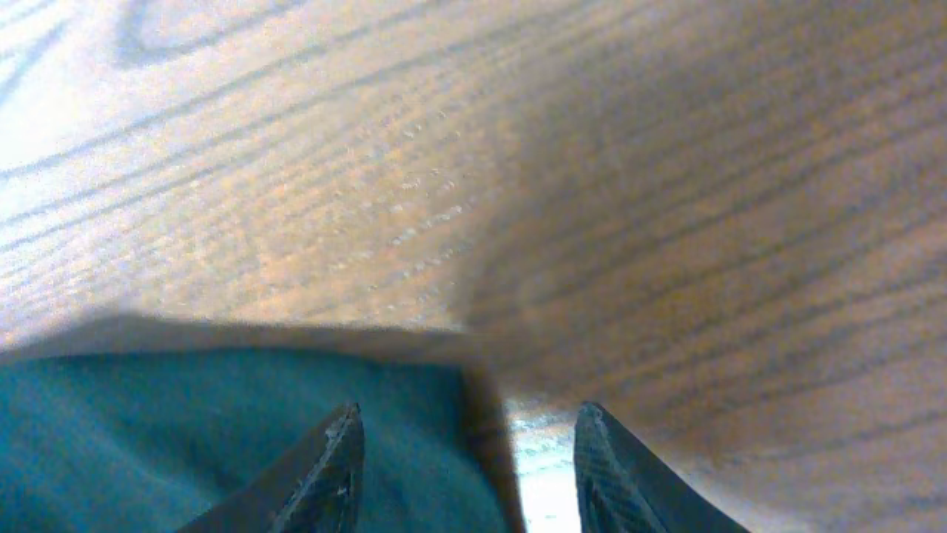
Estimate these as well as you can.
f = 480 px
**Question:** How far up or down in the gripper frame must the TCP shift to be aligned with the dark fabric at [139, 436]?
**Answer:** down by 4.4 cm

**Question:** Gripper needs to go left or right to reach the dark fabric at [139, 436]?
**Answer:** left

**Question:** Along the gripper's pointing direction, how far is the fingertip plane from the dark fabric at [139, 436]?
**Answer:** 4.5 cm

